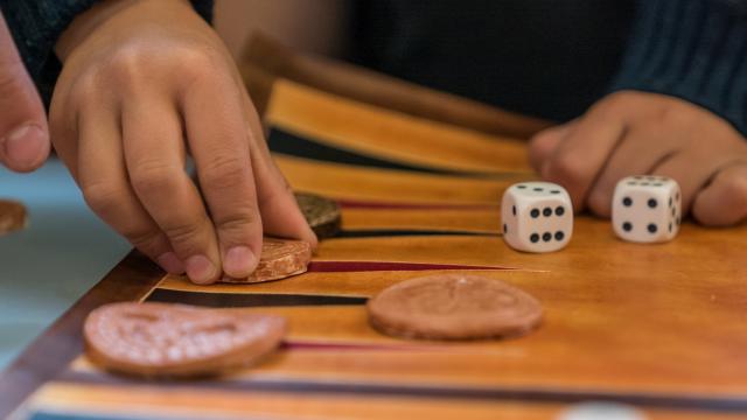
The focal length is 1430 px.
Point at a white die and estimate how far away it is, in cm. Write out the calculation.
Position in the image: (537, 216)
Opposite edges: (502, 200), (571, 233)
Apparent span = √((571 - 502)² + (233 - 200)²) = 76 px
Actual span ≈ 1.7 cm
Distance = focal length · actual span / apparent span = 1430 · 1.7 / 76 = 32.0 cm
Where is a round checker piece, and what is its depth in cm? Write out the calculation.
Position in the image: (176, 340)
Opposite edges: (85, 340), (281, 337)
Apparent span = √((281 - 85)² + (340 - 337)²) = 196 px
Actual span ≈ 3.5 cm
Distance = focal length · actual span / apparent span = 1430 · 3.5 / 196 = 25.5 cm
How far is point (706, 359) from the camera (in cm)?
25.4
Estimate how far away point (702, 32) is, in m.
0.373
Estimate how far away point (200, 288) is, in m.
0.294
